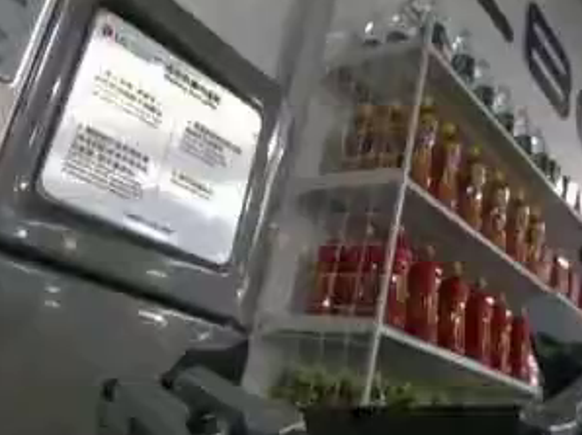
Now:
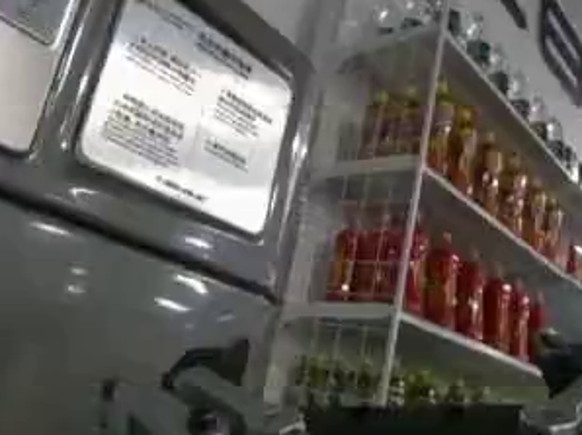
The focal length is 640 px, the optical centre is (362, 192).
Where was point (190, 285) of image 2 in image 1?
[154, 320]
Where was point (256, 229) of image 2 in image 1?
[222, 260]
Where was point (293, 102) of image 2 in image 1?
[263, 131]
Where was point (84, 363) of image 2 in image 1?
[42, 402]
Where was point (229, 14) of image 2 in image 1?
[198, 45]
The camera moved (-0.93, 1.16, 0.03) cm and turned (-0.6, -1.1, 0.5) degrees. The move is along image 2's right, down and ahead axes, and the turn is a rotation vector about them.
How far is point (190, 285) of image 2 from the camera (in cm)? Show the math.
Same point in image 1: (154, 320)
Lens distortion: small
Corrected for the turn = (154, 320) rotated by (0.6, 1.1, -0.5) degrees = (169, 314)
Disparity in y = 314 − 285 = 29 px
Pixels from centre = 314 − 192 = 122 px
Depth = (focal length × move down − pixels from centre × move ahead) ÷ disparity = (640 × 1.16 − 122 × 0.03) ÷ 29 = (742.4 − 3.66) ÷ 29 = 738.74 ÷ 29 = 25.5 cm
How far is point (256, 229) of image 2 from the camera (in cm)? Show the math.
Same point in image 1: (222, 260)
Lens distortion: small
Corrected for the turn = (222, 260) rotated by (0.6, 1.1, -0.5) degrees = (236, 254)
Disparity in y = 254 − 229 = 25 px
Pixels from centre = 254 − 192 = 62 px
Depth = (focal length × move down − pixels from centre × move ahead) ÷ disparity = (640 × 1.16 − 62 × 0.03) ÷ 25 = (742.4 − 1.86) ÷ 25 = 740.54 ÷ 25 = 29.6 cm
